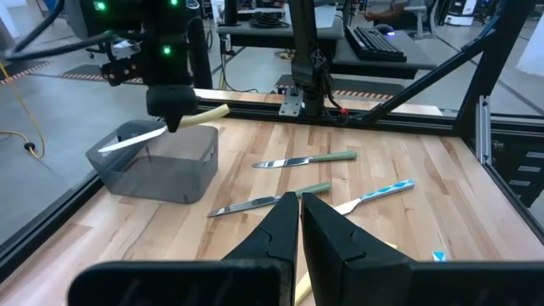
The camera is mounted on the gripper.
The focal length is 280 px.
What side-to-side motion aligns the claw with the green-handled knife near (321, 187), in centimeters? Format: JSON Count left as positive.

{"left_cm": -7.3}

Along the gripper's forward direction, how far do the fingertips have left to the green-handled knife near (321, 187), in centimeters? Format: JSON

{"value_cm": 34.5}

